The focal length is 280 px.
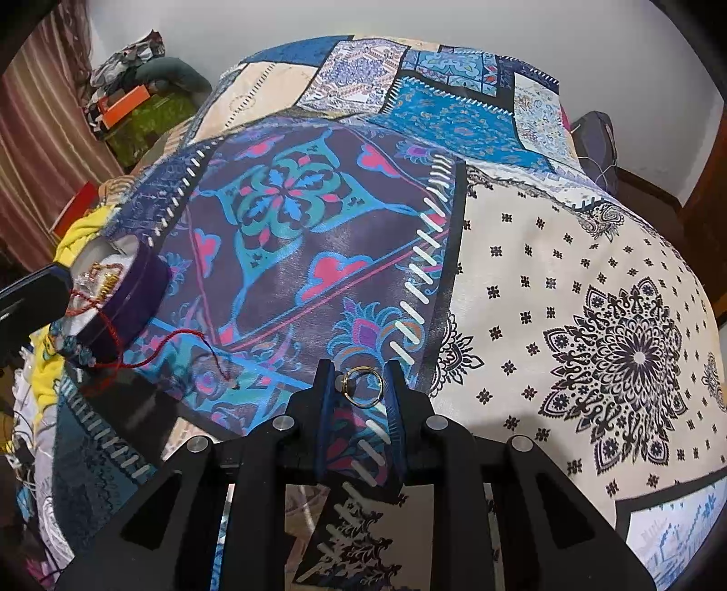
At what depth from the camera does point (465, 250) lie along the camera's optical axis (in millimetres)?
137

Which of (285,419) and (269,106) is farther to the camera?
(269,106)

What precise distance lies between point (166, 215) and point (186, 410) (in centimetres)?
16.0

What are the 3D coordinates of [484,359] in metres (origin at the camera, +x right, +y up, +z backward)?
(0.062, -0.028, -0.122)

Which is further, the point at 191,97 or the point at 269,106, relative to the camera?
the point at 191,97

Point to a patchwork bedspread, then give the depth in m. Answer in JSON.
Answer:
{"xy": [567, 254], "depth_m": 0.126}

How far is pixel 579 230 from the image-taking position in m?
0.133

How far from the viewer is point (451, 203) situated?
146 millimetres

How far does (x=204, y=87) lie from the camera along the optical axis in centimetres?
110.0

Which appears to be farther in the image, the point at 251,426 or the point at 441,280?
the point at 441,280

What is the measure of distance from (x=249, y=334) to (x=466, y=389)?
0.112 meters

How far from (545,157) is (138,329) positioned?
50.2 centimetres

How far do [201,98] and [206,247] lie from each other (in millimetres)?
1770

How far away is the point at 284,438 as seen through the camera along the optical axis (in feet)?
0.232

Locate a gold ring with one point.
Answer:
[363, 397]

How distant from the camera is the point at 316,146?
0.180 metres

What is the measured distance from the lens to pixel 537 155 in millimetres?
303

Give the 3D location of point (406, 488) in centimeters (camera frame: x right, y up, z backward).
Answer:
(2.2, -7.9, -9.7)

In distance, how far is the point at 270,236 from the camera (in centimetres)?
15.4
